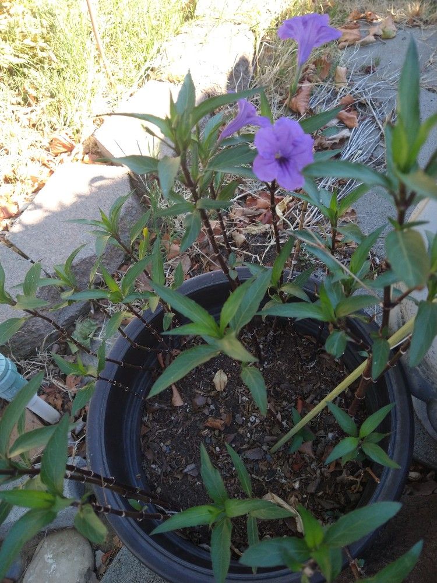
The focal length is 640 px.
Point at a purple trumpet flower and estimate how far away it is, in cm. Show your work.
Location: (282, 153)
Edge pixels: (280, 186), (285, 117)
Size in pixels = √((285 − 280)² + (186 − 117)²) = 69 px
Real size ≈ 5.1 cm
Depth = focal length × real size / size in pixels = 640 × 5.1 / 69 = 47.3 cm
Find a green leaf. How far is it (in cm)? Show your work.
Location: (409, 93)
Edge pixels: (409, 147), (412, 36)
Size in pixels = √((412 − 409)² + (147 − 36)²) = 111 px
Real size ≈ 7.2 cm
Depth = focal length × real size / size in pixels = 640 × 7.2 / 111 = 41.5 cm
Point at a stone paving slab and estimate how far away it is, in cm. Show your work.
Location: (133, 128)
Edge pixels: (108, 157), (172, 83)
Size in pixels = √((172 − 108)² + (157 − 83)²) = 98 px
Real size ≈ 16.1 cm
Depth = focal length × real size / size in pixels = 640 × 16.1 / 98 = 105.1 cm
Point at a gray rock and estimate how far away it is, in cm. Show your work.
Location: (66, 236)
Edge pixels: (12, 348), (99, 166)
Size in pixels = √((99 − 12)² + (348 − 166)²) = 202 px
Real size ≈ 30.0 cm
Depth = focal length × real size / size in pixels = 640 × 30.0 / 202 = 95.0 cm
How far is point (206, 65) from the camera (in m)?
1.136
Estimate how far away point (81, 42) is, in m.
1.173
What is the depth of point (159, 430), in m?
0.716
